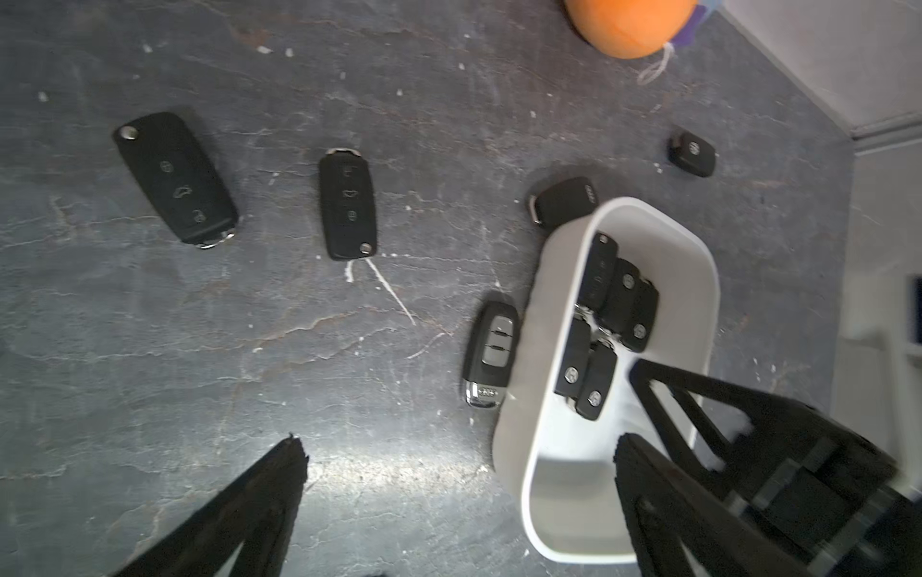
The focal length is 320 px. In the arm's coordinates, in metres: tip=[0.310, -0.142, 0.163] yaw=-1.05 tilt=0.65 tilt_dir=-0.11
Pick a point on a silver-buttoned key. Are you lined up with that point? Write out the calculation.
Silver-buttoned key: pixel (491, 349)
Where the gripper would land, going straight down: (374, 360)
Offset right in the image ≈ 0.087 m
Offset up in the image ≈ 0.003 m
Image right, in the arm's axes = (cos(yaw), sin(yaw)) = (cos(-1.05), sin(-1.05)) = (0.498, -0.867)
Image up, in the arm's axes = (-sin(yaw), cos(yaw)) = (0.867, 0.498)
Move = offset right · image right + offset up · image up = 0.087 · (0.498, -0.867) + 0.003 · (0.867, 0.498) = (0.046, -0.074) m
Goal = tip + move = (0.310, -0.142) + (0.046, -0.074) = (0.356, -0.216) m
Distance to move = √(0.046² + (-0.074)²) = 0.087 m
Lined up (within 0.02 m)? 0.087 ≥ 0.02, so no
